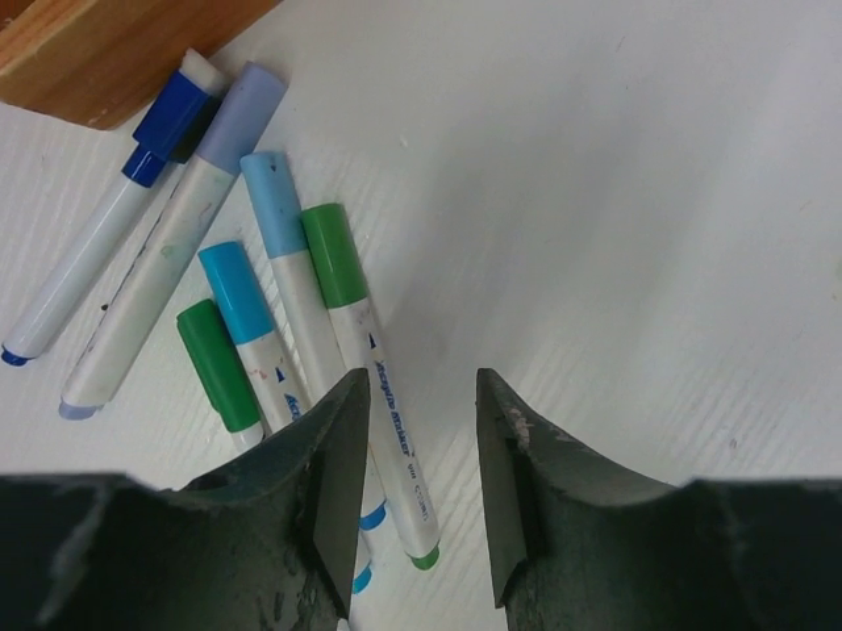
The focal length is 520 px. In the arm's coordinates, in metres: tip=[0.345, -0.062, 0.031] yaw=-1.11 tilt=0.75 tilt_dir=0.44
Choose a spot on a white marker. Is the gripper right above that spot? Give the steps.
White marker: at (253, 99)
Spot straight below the gripper: (420, 366)
Gap right in the image ≈ -0.046 m
Gap up in the image ≈ 0.080 m
Image right, in the arm's axes = (cos(yaw), sin(yaw)) = (cos(-1.11), sin(-1.11)) = (0.445, -0.896)
Image up, in the arm's axes = (-sin(yaw), cos(yaw)) = (0.896, 0.445)
Move = gap right × image right + gap up × image up = -0.046 × (0.445, -0.896) + 0.080 × (0.896, 0.445) = (0.051, 0.077) m
Target = tip + move = (0.345, -0.062) + (0.051, 0.077) = (0.396, 0.015) m
Distance to move = √(0.051² + 0.077²) = 0.092 m
Lined up (within 0.02 m)? 0.092 ≥ 0.02, so no
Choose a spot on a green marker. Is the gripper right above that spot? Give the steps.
Green marker: at (212, 351)
Spot straight below the gripper: (420, 366)
Gap right in the image ≈ -0.063 m
Gap up in the image ≈ 0.008 m
Image right, in the arm's axes = (cos(yaw), sin(yaw)) = (cos(-1.11), sin(-1.11)) = (0.445, -0.896)
Image up, in the arm's axes = (-sin(yaw), cos(yaw)) = (0.896, 0.445)
Move = gap right × image right + gap up × image up = -0.063 × (0.445, -0.896) + 0.008 × (0.896, 0.445) = (-0.021, 0.060) m
Target = tip + move = (0.345, -0.062) + (-0.021, 0.060) = (0.324, -0.002) m
Distance to move = √((-0.021)² + 0.060²) = 0.064 m
Lined up (within 0.02 m)? 0.064 ≥ 0.02, so no
